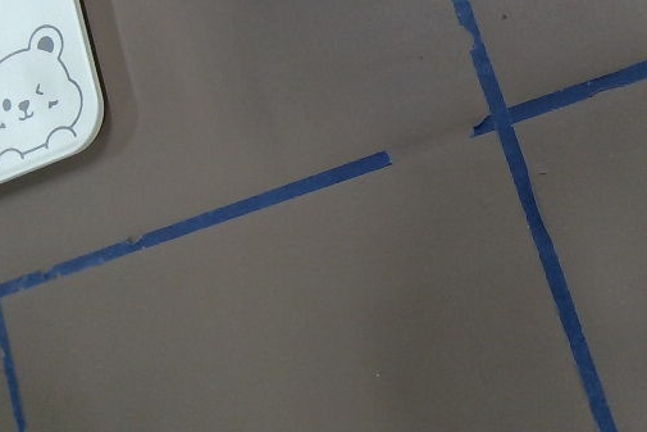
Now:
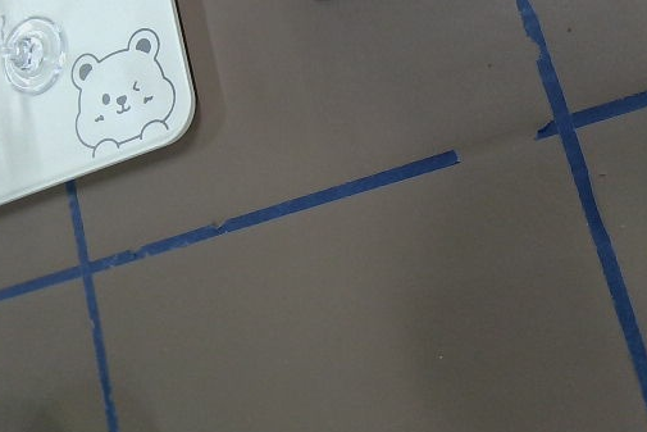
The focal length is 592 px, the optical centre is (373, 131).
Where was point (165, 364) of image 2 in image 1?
[84, 394]
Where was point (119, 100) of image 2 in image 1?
[21, 105]
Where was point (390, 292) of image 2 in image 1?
[322, 307]
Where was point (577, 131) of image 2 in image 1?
[515, 127]
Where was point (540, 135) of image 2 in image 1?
[476, 132]
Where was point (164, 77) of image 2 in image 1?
[70, 79]
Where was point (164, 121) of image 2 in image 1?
[71, 127]
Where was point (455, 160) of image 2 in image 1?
[387, 162]
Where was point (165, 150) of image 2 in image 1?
[74, 159]
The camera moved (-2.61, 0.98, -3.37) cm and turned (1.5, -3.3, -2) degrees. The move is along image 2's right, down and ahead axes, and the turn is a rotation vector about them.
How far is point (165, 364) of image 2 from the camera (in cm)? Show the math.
Match in image 1: (84, 394)
Lens distortion: small
Corrected for the turn = (84, 394) rotated by (-1.5, 3.3, 2) degrees = (113, 396)
Disparity in x = 113 - 165 = -52 px
Pixels from centre = 113 - 373 = -260 px
Depth = (focal length × move right - pixels from centre × move ahead) / disparity = (592 × (-2.61) - (-260) × (-3.37)) / (-52) = (-1545.12 - 876.2) / (-52) = -2421.32 / (-52) = 46.6 cm
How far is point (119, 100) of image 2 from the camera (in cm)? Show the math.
Match in image 1: (21, 105)
Lens distortion: small
Corrected for the turn = (21, 105) rotated by (-1.5, 3.3, 2) degrees = (67, 110)
Disparity in x = 67 - 119 = -52 px
Pixels from centre = 67 - 373 = -306 px
Depth = (focal length × move right - pixels from centre × move ahead) / disparity = (592 × (-2.61) - (-306) × (-3.37)) / (-52) = (-1545.12 - 1031.22) / (-52) = -2576.34 / (-52) = 49.5 cm
